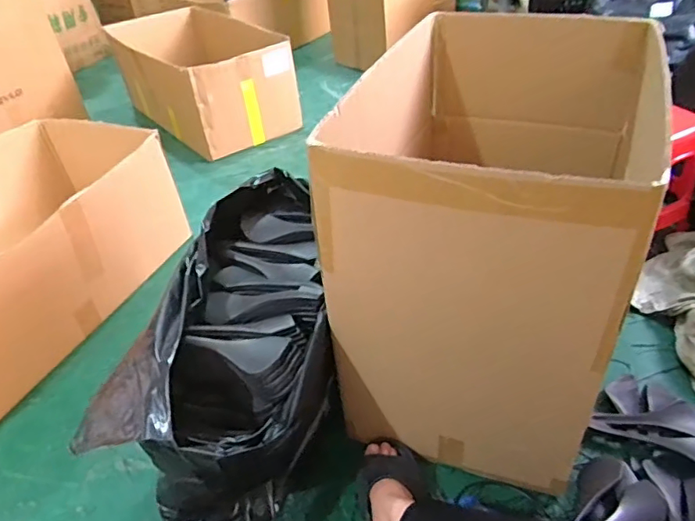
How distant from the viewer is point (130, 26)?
2365mm

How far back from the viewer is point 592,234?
57.6 cm

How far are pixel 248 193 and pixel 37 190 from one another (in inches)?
34.46

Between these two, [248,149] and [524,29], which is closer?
[524,29]

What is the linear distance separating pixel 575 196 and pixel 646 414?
0.616 metres

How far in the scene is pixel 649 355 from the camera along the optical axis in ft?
3.528

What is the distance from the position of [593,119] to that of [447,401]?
0.662 meters

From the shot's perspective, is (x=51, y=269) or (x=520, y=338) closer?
(x=520, y=338)

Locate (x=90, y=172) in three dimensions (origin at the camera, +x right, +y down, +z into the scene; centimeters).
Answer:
(-75.1, -25.3, 164.0)

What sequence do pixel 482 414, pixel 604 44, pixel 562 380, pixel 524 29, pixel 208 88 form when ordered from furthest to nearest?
pixel 208 88 > pixel 524 29 > pixel 604 44 > pixel 482 414 > pixel 562 380

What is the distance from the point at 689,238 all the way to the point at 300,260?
934 mm

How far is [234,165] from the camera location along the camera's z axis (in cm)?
198.1

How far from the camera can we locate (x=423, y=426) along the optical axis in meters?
0.891

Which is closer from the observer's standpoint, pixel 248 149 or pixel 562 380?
pixel 562 380

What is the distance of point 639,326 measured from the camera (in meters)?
1.131

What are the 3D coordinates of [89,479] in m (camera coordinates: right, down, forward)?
(-0.478, 0.412, 0.989)

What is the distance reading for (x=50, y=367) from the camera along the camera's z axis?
119.2cm

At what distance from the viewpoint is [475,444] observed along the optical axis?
34.06 inches

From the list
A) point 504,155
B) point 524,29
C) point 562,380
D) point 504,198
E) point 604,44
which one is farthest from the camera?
point 504,155

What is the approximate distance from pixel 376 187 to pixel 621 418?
68.1 centimetres

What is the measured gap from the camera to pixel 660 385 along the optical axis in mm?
1001

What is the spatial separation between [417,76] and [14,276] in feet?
2.945

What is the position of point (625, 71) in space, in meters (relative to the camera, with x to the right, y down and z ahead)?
(0.516, -0.345, 0.984)
